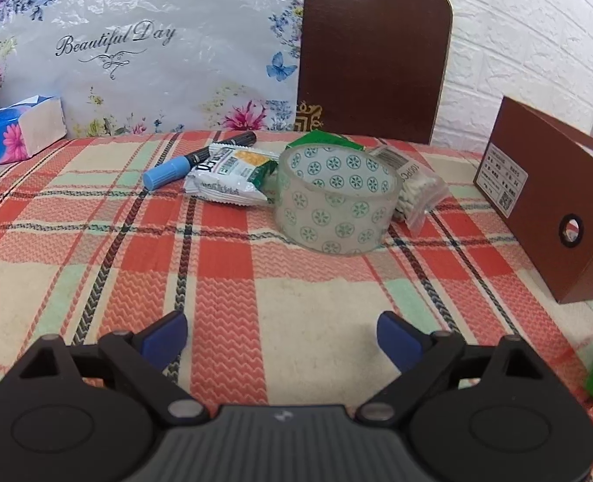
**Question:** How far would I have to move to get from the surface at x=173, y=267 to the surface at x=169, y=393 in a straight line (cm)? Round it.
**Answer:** Roughly 12 centimetres

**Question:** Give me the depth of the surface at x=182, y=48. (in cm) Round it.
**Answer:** Roughly 32 centimetres

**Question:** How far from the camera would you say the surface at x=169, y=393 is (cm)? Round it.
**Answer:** Roughly 6 centimetres

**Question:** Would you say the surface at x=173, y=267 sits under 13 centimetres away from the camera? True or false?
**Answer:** False

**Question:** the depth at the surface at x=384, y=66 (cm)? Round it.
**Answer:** Roughly 37 centimetres

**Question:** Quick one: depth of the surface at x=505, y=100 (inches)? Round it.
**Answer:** Roughly 10 inches

